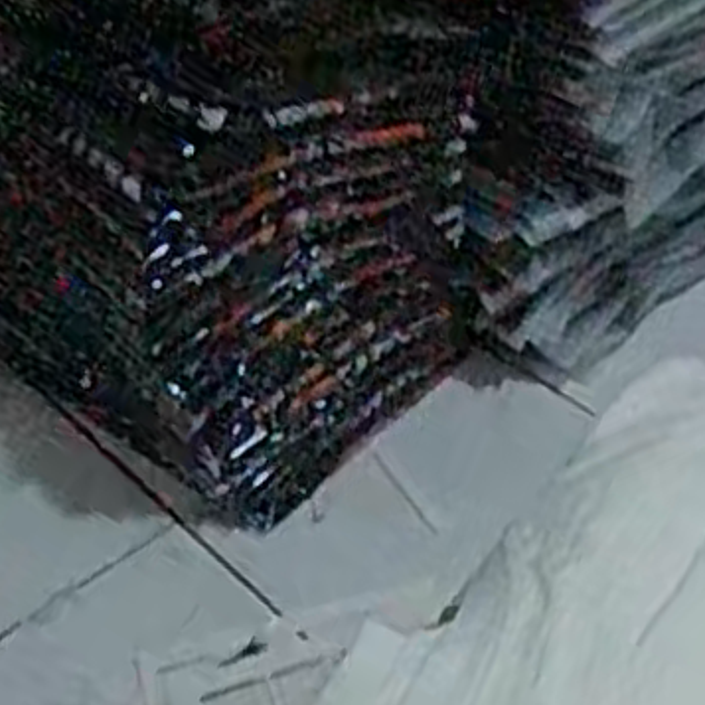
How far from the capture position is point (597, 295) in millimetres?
993

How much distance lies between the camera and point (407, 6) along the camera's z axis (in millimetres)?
779

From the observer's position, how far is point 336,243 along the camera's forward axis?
2.836 ft

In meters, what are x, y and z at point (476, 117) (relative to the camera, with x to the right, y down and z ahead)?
(0.085, -0.160, 0.856)

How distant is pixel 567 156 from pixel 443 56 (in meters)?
0.140

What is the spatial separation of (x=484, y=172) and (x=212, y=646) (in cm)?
38.0

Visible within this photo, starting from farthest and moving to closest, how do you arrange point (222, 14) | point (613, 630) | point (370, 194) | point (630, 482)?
point (370, 194)
point (222, 14)
point (630, 482)
point (613, 630)

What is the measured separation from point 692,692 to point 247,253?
1.537ft

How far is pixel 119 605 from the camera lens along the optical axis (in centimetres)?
88.1

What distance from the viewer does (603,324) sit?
101.9 centimetres

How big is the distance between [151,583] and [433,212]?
0.333 meters

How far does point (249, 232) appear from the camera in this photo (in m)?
0.811

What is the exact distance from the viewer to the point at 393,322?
930mm

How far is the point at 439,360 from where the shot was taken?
968 mm

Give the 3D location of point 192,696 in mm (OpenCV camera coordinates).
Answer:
(-105, 226, 821)

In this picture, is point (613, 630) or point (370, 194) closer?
point (613, 630)

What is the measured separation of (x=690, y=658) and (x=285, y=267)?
1.558 feet

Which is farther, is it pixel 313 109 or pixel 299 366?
pixel 299 366

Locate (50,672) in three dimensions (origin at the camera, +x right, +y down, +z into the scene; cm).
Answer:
(-20.2, 21.4, 84.0)

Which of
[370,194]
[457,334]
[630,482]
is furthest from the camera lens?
[457,334]

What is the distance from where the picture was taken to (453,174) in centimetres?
88.1

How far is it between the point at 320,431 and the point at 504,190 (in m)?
0.225

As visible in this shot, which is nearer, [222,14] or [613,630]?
[613,630]
